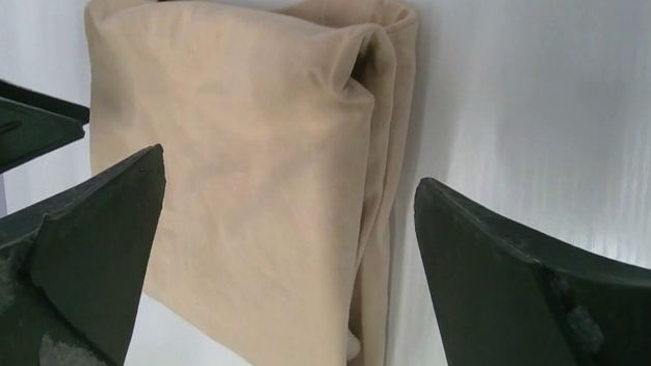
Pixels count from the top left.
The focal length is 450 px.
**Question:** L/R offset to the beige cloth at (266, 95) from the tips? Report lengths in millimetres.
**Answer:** 10 millimetres left.

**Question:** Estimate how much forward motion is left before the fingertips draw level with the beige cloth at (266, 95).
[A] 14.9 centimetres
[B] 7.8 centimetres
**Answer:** [B]

